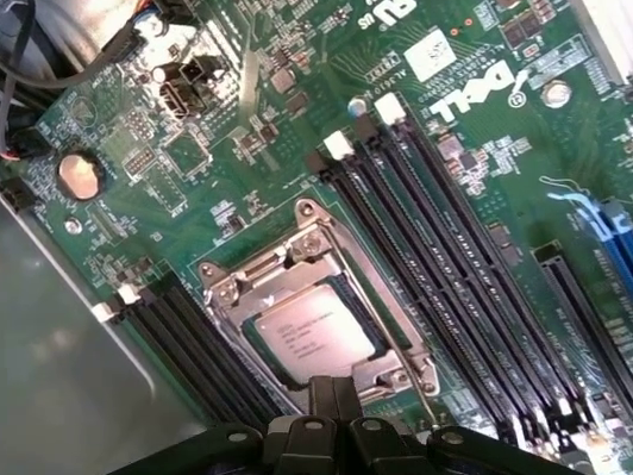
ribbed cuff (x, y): Not visible
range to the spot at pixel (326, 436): 10.2 centimetres
